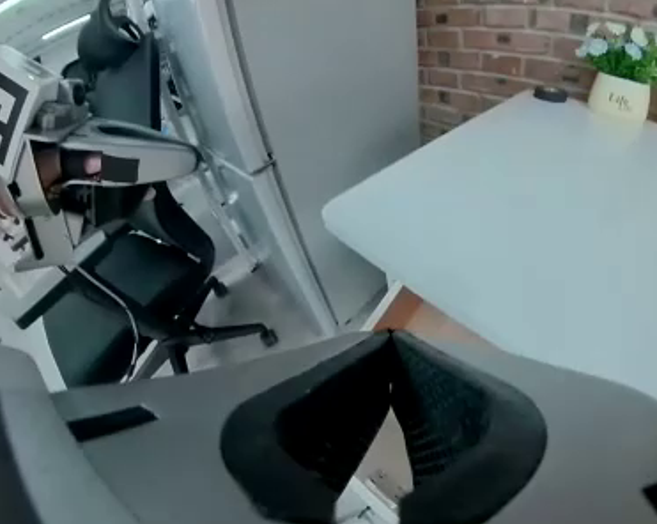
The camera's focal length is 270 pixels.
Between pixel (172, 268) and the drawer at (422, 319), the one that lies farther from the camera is pixel (172, 268).
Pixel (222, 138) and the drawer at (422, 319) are 49.8cm apart.
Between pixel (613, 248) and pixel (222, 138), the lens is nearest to pixel (613, 248).
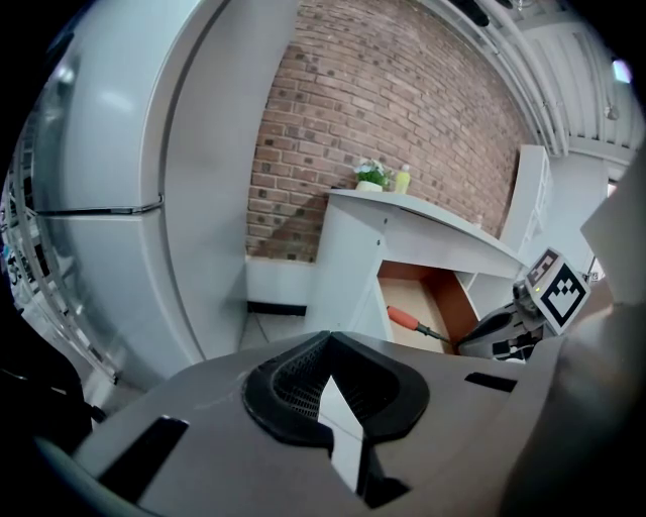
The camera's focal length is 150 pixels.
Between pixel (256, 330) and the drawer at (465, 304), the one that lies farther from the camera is pixel (256, 330).
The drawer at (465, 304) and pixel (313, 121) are 85.8cm apart.
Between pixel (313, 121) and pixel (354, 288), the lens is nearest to pixel (354, 288).
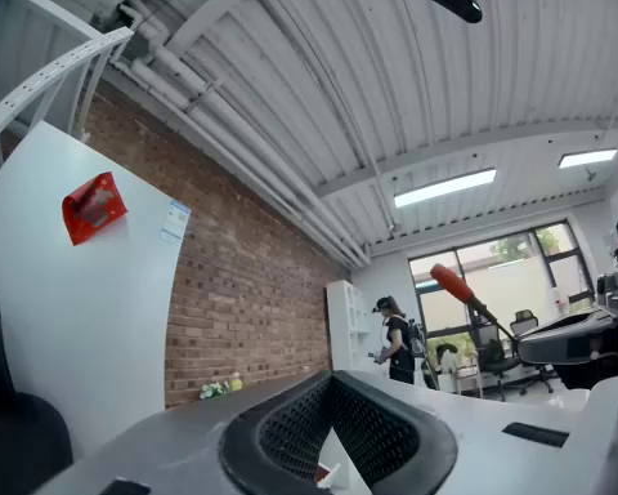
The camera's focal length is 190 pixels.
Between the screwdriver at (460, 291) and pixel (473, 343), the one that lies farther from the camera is pixel (473, 343).
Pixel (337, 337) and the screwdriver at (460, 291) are 221.3cm apart.
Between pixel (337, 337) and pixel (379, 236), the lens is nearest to pixel (337, 337).
